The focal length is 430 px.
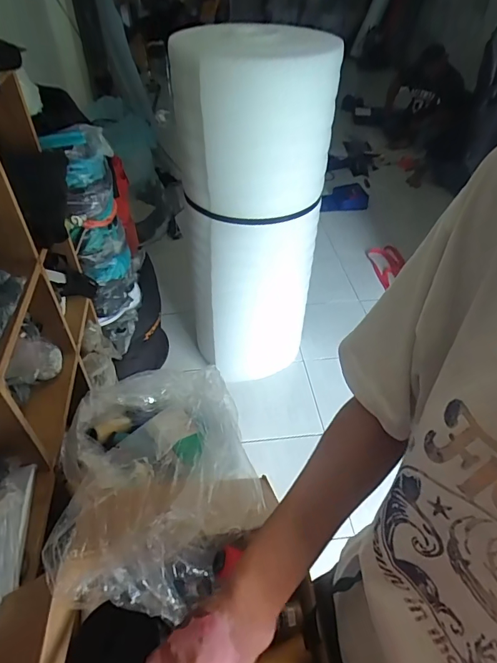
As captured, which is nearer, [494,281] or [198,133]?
[494,281]

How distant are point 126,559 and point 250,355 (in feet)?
3.930

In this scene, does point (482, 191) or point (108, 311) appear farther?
point (108, 311)

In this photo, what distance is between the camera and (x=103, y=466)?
66.8 cm

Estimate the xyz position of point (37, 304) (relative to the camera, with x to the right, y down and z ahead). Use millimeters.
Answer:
(-482, -62, 973)

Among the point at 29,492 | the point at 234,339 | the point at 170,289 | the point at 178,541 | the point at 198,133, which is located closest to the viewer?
the point at 178,541

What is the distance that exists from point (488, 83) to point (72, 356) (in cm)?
149.7

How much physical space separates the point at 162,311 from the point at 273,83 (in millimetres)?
1221

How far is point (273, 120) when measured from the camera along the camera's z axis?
1.253m

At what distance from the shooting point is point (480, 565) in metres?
0.279

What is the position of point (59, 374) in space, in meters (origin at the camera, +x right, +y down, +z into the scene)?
(-0.470, 0.106, 1.063)

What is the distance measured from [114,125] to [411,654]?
259.5cm

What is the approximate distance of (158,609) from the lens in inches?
24.61

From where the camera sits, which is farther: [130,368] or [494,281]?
[130,368]

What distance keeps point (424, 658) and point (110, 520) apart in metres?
0.472

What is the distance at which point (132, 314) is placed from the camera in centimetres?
166.2

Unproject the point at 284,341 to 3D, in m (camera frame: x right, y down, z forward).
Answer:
(0.155, 0.042, 1.840)

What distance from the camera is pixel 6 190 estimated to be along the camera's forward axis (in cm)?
82.8

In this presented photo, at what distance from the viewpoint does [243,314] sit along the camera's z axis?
164.3cm

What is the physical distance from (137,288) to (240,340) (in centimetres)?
45.3

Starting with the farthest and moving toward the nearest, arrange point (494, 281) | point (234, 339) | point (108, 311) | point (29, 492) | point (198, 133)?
point (234, 339)
point (108, 311)
point (198, 133)
point (29, 492)
point (494, 281)

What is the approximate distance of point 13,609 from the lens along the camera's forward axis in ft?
2.156

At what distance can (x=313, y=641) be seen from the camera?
22.67 inches
